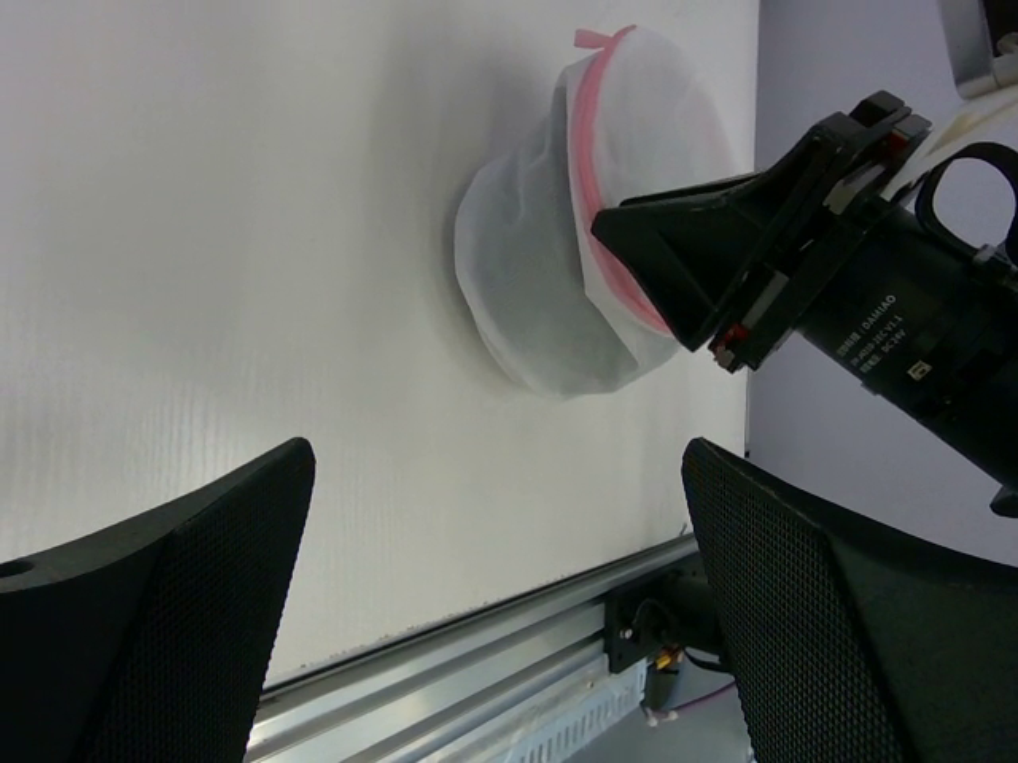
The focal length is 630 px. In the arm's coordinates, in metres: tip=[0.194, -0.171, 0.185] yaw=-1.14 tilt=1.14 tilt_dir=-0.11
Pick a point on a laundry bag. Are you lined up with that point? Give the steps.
Laundry bag: at (533, 286)
Going straight down, the gripper lands at: (189, 431)
Gap right in the image ≈ 0.148 m
Gap up in the image ≈ 0.073 m
Image right, in the arm's axes = (cos(yaw), sin(yaw)) = (cos(-1.14), sin(-1.14)) = (0.418, -0.909)
Image up, in the arm's axes = (-sin(yaw), cos(yaw)) = (0.909, 0.418)
Move = gap right * image right + gap up * image up = 0.148 * (0.418, -0.909) + 0.073 * (0.909, 0.418) = (0.128, -0.104) m
Goal = tip + move = (0.194, -0.171) + (0.128, -0.104) = (0.322, -0.275) m
Distance to move = sqrt(0.128^2 + (-0.104)^2) = 0.165 m
Lined up (within 0.02 m)? 0.165 >= 0.02, so no
